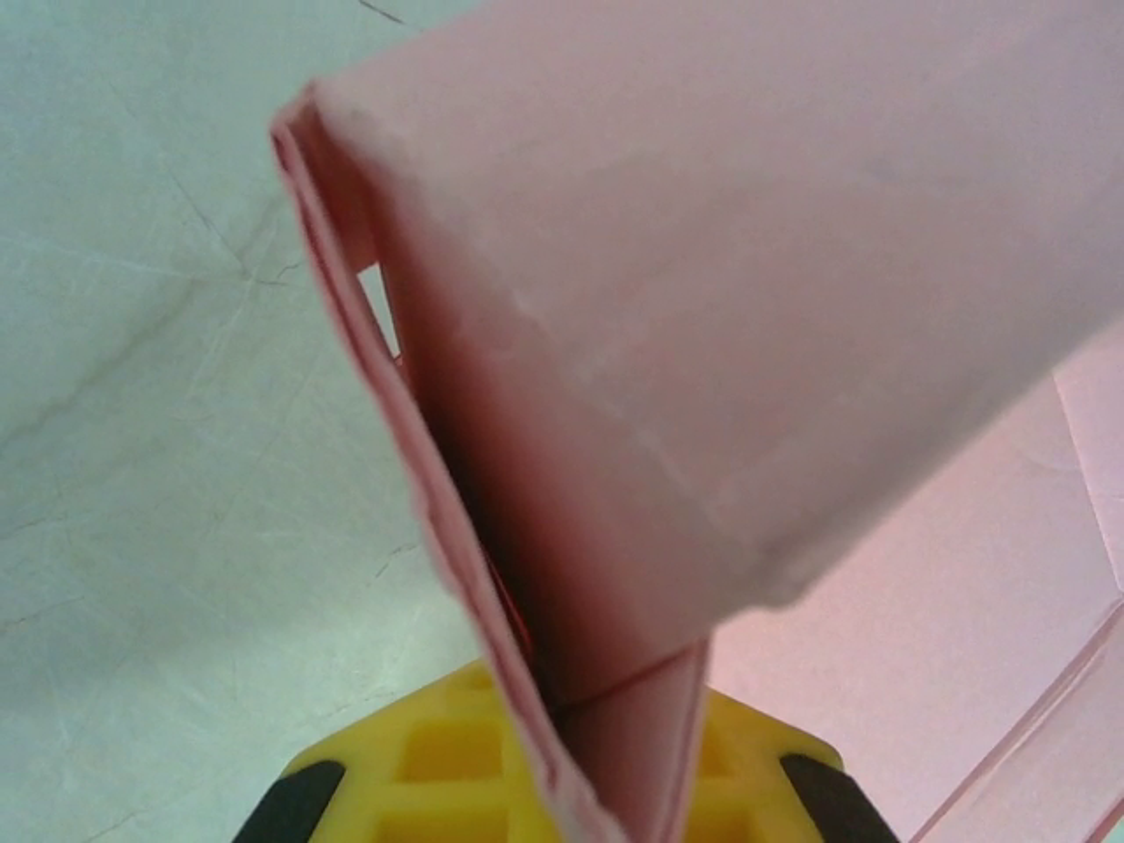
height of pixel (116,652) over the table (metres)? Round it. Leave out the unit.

0.00

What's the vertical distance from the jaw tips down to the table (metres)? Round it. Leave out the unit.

0.06

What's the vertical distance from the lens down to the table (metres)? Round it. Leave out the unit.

0.15

